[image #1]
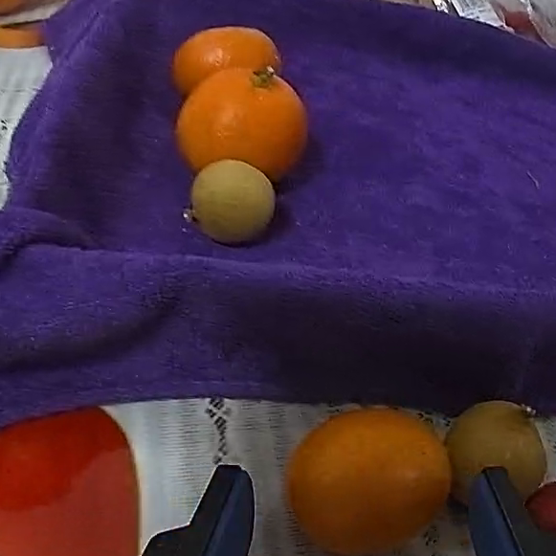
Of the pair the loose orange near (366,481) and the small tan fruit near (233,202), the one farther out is the small tan fruit.
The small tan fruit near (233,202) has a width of 25 mm.
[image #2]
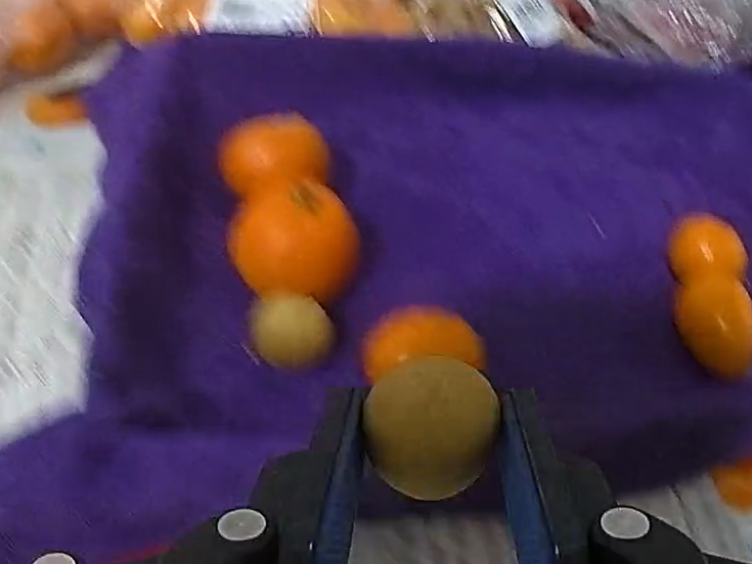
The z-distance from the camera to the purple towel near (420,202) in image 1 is 214 mm.
